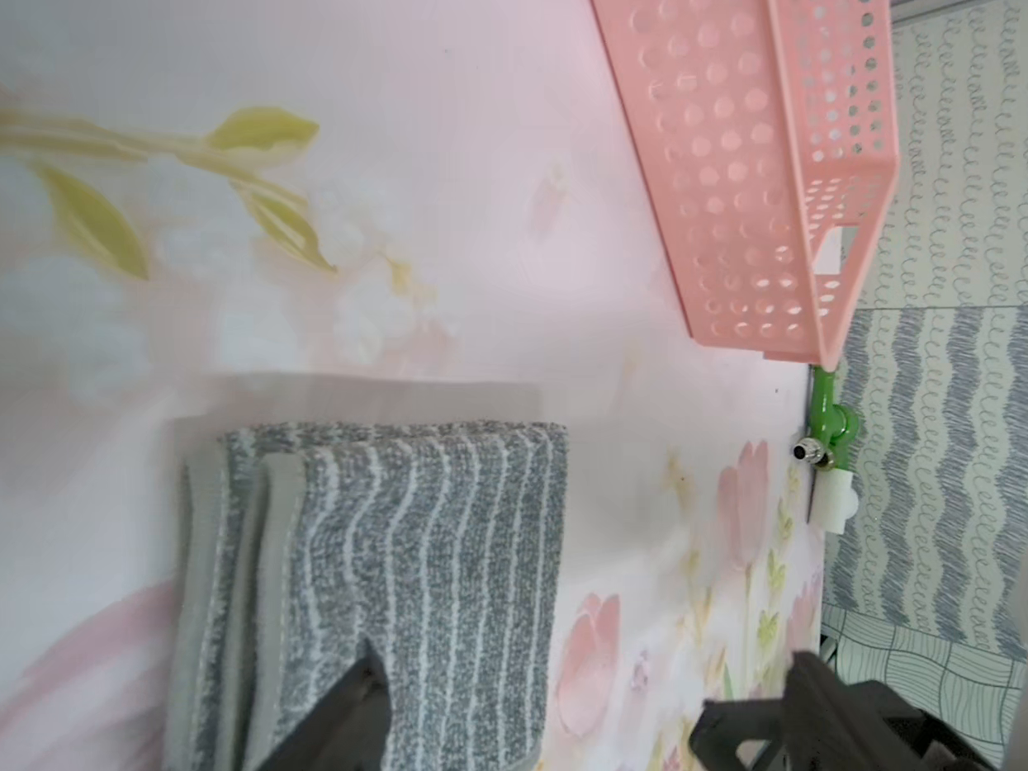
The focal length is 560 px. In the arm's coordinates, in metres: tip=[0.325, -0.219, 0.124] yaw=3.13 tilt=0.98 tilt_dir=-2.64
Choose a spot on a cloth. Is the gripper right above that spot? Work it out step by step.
Cloth: at (405, 558)
Spot straight below the gripper: (327, 560)
Gap right in the picture ≈ 0.026 m
Gap up in the picture ≈ -0.009 m
Picture right, in the arm's axes = (cos(yaw), sin(yaw)) = (cos(3.13), sin(3.13)) = (-1.000, 0.012)
Picture up, in the arm's axes = (-sin(yaw), cos(yaw)) = (-0.012, -1.000)
Move = gap right × picture right + gap up × picture up = 0.026 × (-1.000, 0.012) + (-0.009) × (-0.012, -1.000) = (-0.026, 0.009) m
New position = tip + move = (0.325, -0.219) + (-0.026, 0.009) = (0.299, -0.210) m
Length of the move = √((-0.026)² + 0.009²) = 0.028 m
Lined up (within 0.02 m)? 0.028 ≥ 0.02, so no
